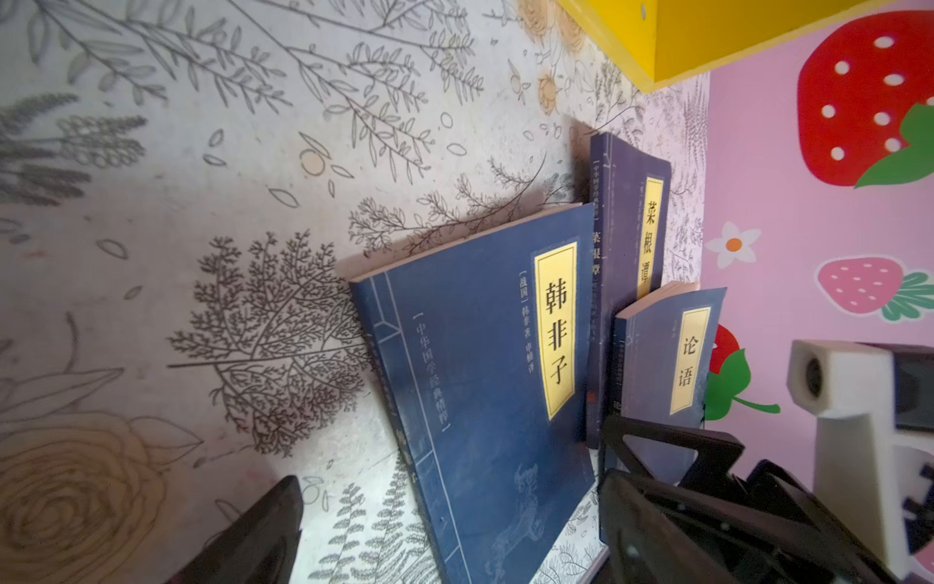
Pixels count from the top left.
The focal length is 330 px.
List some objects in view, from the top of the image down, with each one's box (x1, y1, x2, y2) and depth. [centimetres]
- yellow box: [557, 0, 893, 92]; 25.9 cm
- blue book: [586, 133, 672, 448]; 21.8 cm
- blue book: [350, 204, 594, 584]; 14.4 cm
- blue book: [608, 282, 726, 484]; 24.8 cm

